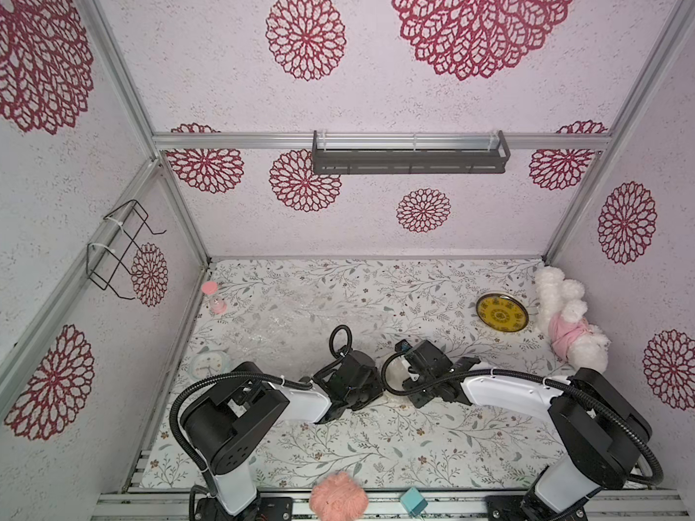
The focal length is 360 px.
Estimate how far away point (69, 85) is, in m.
0.70
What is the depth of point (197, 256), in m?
1.23
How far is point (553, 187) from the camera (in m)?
1.08
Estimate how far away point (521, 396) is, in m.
0.54
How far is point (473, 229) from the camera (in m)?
1.21
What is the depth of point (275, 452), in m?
0.84
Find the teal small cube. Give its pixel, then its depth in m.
(413, 501), 0.760 m
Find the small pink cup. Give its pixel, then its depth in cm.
(218, 306), 108.3 cm
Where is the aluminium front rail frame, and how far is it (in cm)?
(122, 516), 77.1 cm
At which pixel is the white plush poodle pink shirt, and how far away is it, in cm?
(563, 308), 93.8 cm
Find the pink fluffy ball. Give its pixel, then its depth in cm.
(339, 500), 72.3 cm
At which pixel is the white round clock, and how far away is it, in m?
(203, 366), 0.950 m
